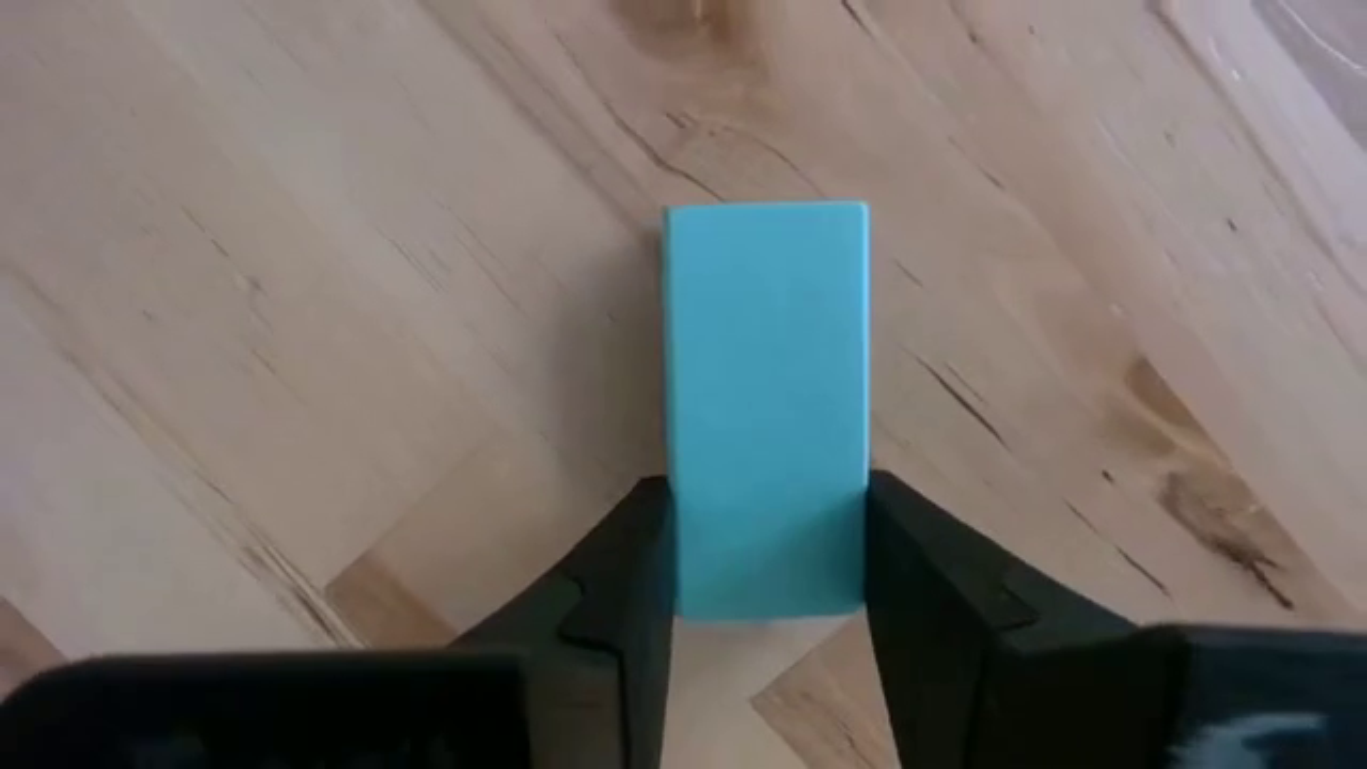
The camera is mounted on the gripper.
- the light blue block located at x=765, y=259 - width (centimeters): 3
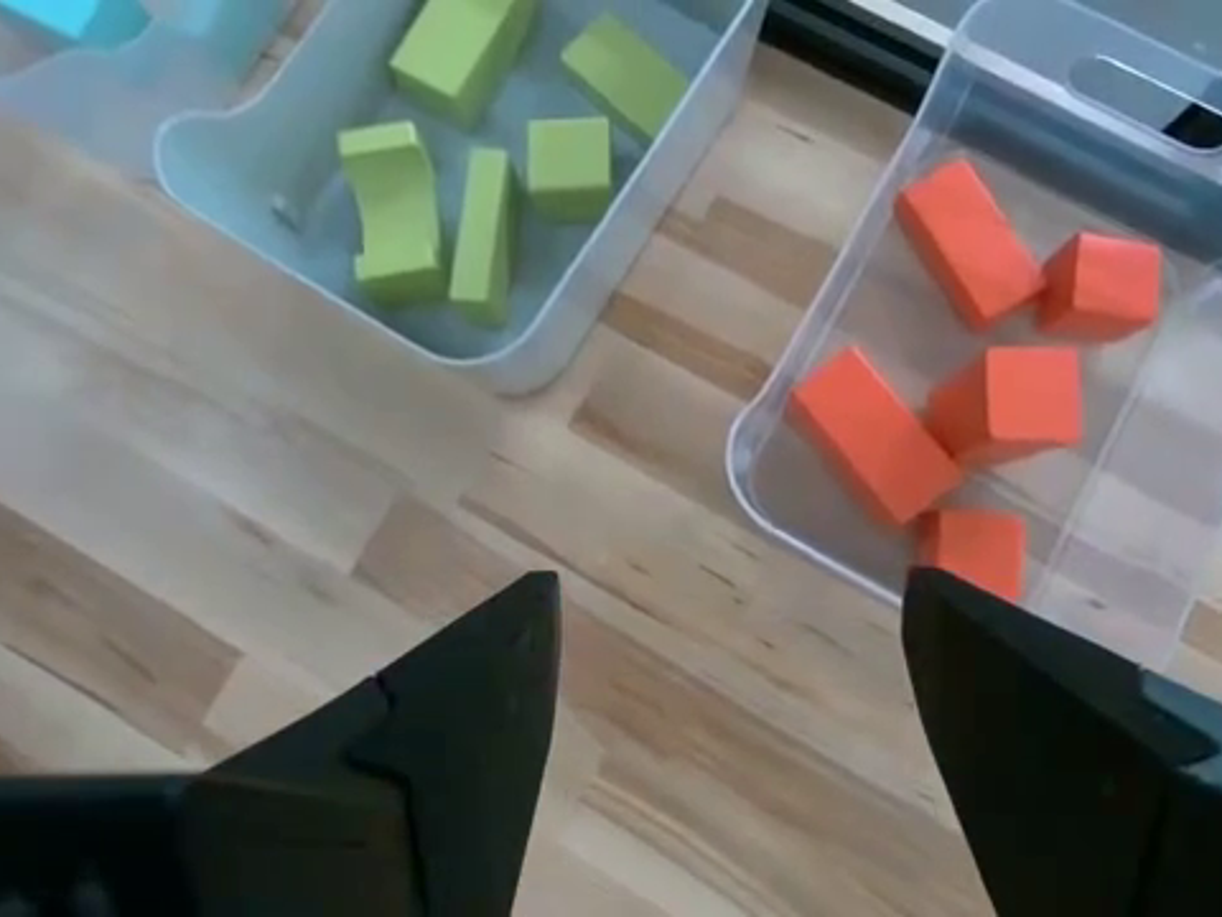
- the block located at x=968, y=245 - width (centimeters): 3
